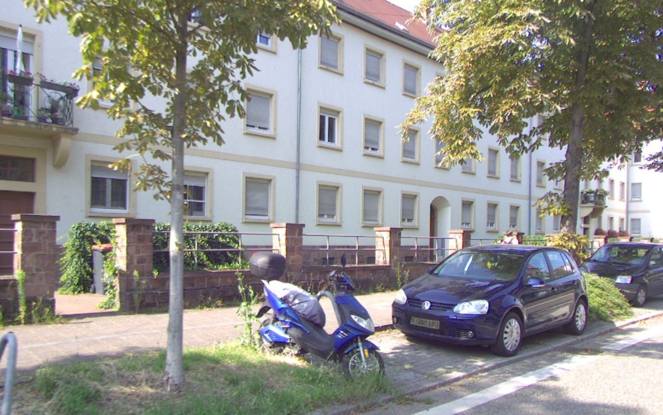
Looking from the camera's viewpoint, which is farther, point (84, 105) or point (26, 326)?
point (26, 326)

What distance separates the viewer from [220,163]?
16.8 meters

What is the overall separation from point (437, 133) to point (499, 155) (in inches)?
781

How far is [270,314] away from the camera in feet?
20.3

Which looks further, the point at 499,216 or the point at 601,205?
the point at 601,205

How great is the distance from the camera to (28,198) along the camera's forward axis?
1259 cm

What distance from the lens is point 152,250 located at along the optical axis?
860 cm

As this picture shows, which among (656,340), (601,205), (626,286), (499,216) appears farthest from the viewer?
(601,205)

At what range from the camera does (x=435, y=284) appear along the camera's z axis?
767 centimetres

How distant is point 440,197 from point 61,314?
21512 millimetres

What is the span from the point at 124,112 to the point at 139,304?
4.69m

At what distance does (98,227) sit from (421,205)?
55.8ft

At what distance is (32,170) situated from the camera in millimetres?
12691

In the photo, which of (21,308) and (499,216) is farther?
(499,216)

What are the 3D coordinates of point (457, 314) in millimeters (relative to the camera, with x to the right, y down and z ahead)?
(1695, 1414, 7104)

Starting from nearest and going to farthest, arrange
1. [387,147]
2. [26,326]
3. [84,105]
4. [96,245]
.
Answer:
[84,105]
[26,326]
[96,245]
[387,147]

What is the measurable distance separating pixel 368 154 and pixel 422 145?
3.96 metres

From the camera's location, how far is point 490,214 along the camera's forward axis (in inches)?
1188

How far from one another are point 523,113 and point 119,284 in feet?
28.6

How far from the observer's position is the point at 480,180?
95.8 feet

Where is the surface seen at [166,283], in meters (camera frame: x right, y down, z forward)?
(-2.97, 1.32, 8.79)

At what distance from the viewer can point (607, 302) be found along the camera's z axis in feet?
36.2

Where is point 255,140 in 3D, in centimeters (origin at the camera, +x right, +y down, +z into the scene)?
(-272, -228, 1789)
